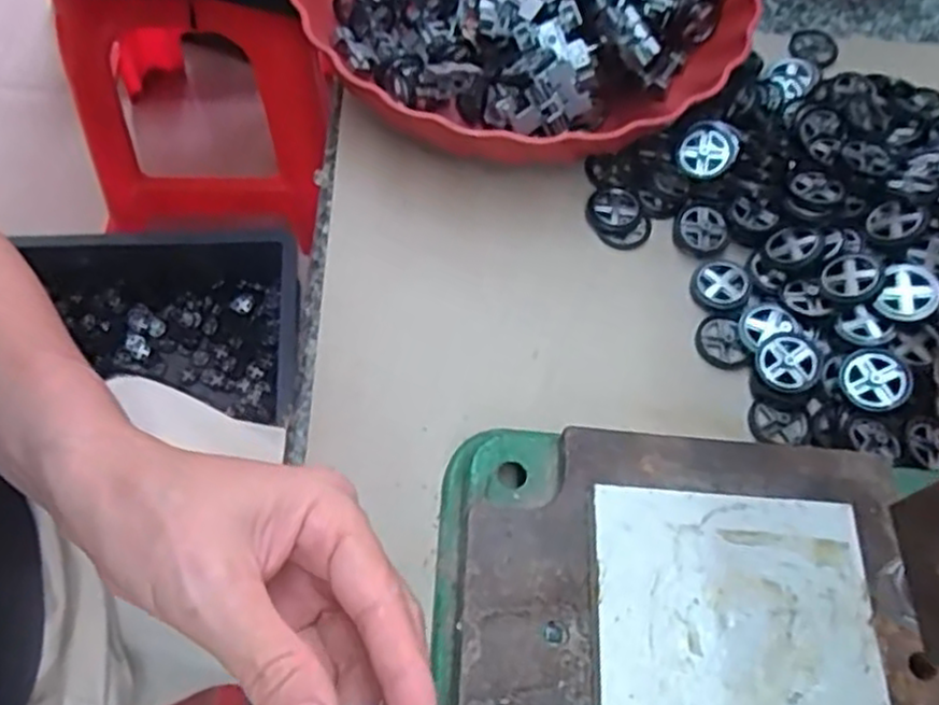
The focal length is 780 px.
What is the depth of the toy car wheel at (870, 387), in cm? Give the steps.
Edges: (837, 383), (914, 383)
Actual size ~ 3.4 cm
Apparent size = 914 - 837 = 77 px
Depth = focal length * actual size / apparent size = 780 * 3.4 / 77 = 34.4 cm
